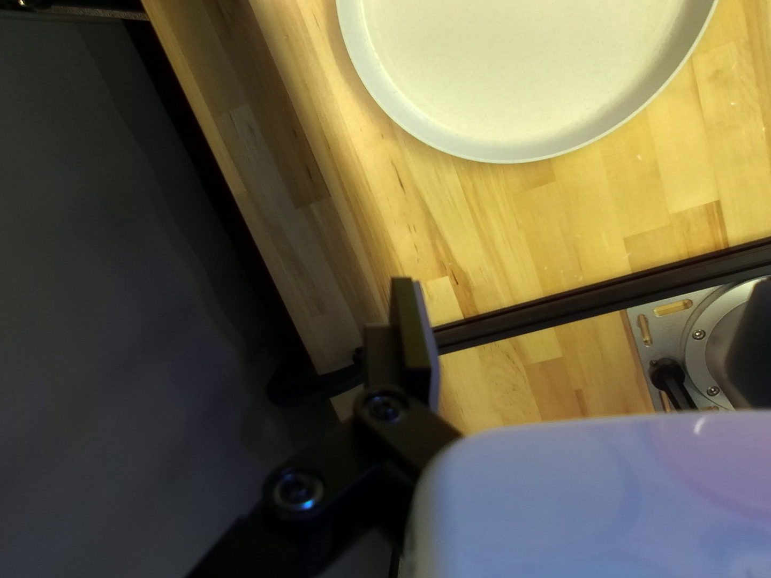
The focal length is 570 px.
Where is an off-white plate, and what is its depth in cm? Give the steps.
Position in the image: (508, 79)
Opposite edges: (363, 81), (668, 81)
Span in pixels = 668 − 363 = 305 px
Real span ≈ 21.4 cm
Depth = focal length × real span ÷ span in pixels = 570 × 21.4 ÷ 305 = 40.0 cm
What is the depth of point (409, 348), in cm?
11.3
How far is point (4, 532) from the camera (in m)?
0.34
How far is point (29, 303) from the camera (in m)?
0.40
